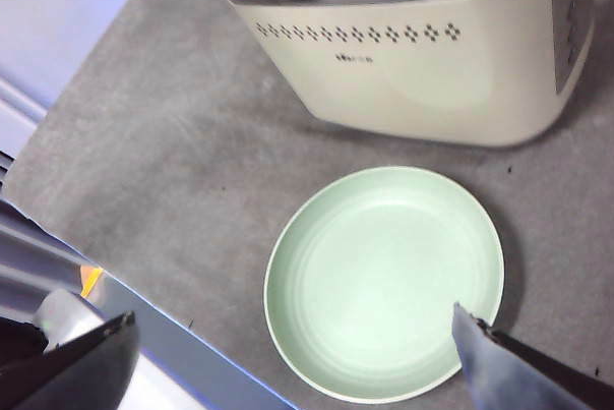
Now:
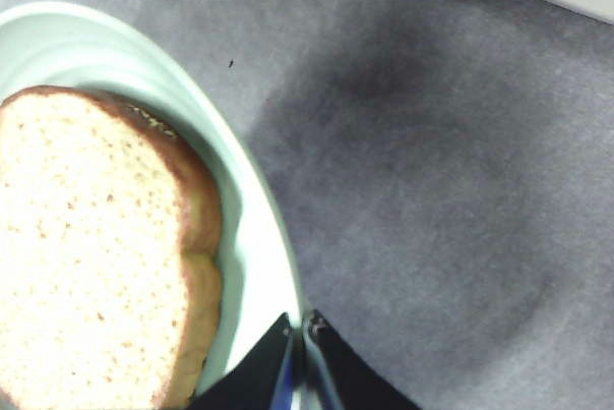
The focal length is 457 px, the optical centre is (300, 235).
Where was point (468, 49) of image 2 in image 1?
[346, 159]
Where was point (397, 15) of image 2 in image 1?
[311, 150]
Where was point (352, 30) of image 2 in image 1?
[288, 160]
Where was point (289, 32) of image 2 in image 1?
[254, 166]
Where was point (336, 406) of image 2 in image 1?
on the gripper
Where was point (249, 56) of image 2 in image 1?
[232, 181]
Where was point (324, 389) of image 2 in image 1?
on the gripper
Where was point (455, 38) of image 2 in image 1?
[340, 156]
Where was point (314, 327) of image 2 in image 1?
on the gripper
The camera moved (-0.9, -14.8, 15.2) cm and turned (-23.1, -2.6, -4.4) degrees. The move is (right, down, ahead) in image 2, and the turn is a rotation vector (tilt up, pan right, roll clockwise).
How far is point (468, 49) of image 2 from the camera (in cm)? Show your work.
Match in image 1: (346, 159)
Lens distortion: small
Without the rotation = (346, 159) rotated by (23.1, 2.6, 4.4) degrees = (392, -52)
Shift in y = -52 - 49 = -101 px
Pixels from centre = -52 - 235 = -287 px
Depth = (focal length * move down - pixels from centre * move ahead) / shift = (457 * (-14.8) - (-287) * 15.2) / (-101) = (-6763.6 - (-4362.4)) / (-101) = -2401.2 / (-101) = 23.8 cm
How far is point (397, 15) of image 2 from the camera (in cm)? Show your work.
Match in image 1: (311, 150)
Lens distortion: small
Without the rotation = (311, 150) rotated by (23.1, 2.6, 4.4) degrees = (352, -67)
Shift in y = -67 - 15 = -82 px
Pixels from centre = -67 - 235 = -302 px
Depth = (focal length * move down - pixels from centre * move ahead) / shift = (457 * (-14.8) - (-302) * 15.2) / (-82) = (-6763.6 - (-4590.4)) / (-82) = -2173.2 / (-82) = 26.5 cm
